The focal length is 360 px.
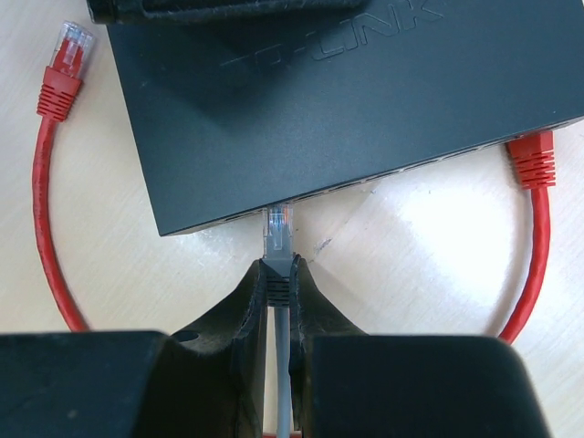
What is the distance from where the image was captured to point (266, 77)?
0.124 metres

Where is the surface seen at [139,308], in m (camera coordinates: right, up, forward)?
(-0.075, -0.042, 0.173)

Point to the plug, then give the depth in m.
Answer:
(277,228), 0.143 m

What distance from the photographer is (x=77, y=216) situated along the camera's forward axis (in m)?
0.172

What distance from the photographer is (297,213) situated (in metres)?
0.163

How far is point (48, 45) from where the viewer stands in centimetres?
16.6

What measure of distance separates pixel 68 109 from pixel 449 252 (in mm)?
182

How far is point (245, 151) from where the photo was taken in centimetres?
12.7

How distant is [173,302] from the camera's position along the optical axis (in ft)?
0.563

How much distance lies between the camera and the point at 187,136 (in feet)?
0.424

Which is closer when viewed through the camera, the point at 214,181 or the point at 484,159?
the point at 214,181

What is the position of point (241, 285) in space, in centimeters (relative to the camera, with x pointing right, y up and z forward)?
(-1.6, -2.0, 11.3)

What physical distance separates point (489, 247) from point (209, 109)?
130mm

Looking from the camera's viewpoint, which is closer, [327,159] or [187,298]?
[327,159]

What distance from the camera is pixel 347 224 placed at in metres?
0.161

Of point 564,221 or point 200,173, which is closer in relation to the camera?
point 200,173

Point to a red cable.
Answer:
(41, 210)
